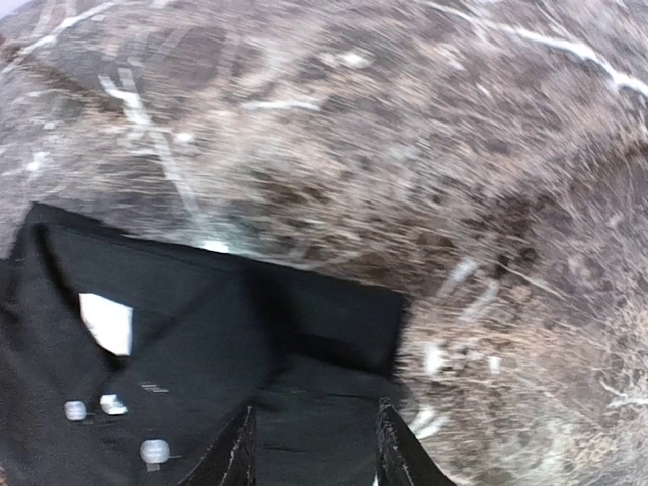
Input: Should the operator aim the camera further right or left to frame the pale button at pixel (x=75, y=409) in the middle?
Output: left
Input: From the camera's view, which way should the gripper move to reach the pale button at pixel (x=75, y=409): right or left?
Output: left
